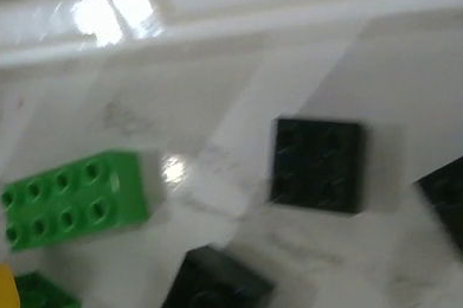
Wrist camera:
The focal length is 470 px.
Q: I'd like to know the width of the green brick at pixel [75, 198].
A: 1.2 inches
Q: Quick question, how long is the green brick at pixel [75, 198]?
A: 2.5 inches
Q: Of the two, the black brick at pixel [213, 305] and the green brick at pixel [75, 198], which is closest to the camera?
A: the black brick
